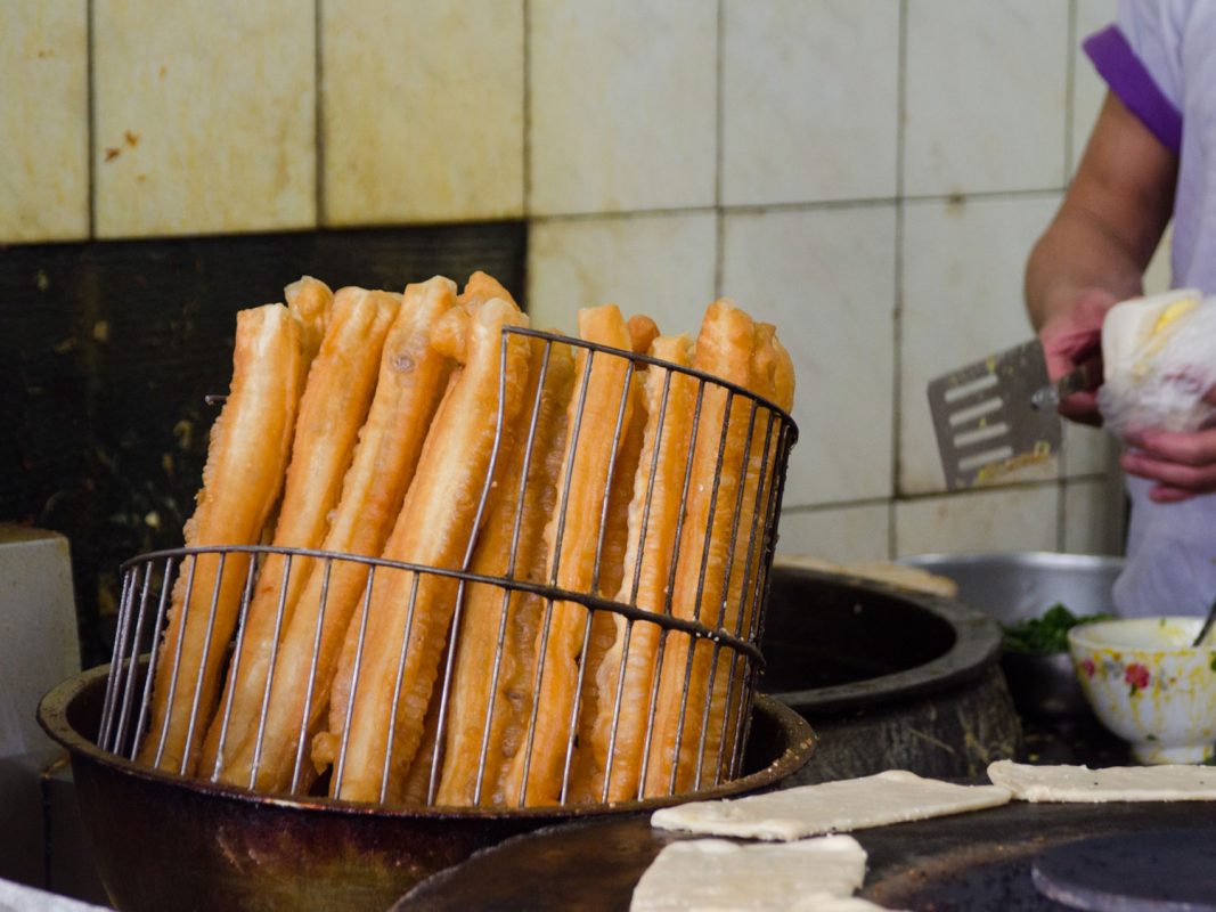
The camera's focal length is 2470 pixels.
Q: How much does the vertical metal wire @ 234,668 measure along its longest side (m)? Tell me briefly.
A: At its longest, the vertical metal wire @ 234,668 measures roughly 0.11 metres.
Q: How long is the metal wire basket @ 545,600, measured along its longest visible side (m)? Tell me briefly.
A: The real-world length of the metal wire basket @ 545,600 comes to approximately 0.34 metres.
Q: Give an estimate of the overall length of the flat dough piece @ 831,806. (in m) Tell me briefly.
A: Measured along its longest side, the flat dough piece @ 831,806 is about 0.17 metres.
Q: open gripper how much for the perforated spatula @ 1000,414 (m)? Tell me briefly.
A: In reality, the perforated spatula @ 1000,414 is 0.09 metres wide.
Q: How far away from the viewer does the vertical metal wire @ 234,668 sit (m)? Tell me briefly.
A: In this image, the depth of the vertical metal wire @ 234,668 is roughly 1.25 metres.
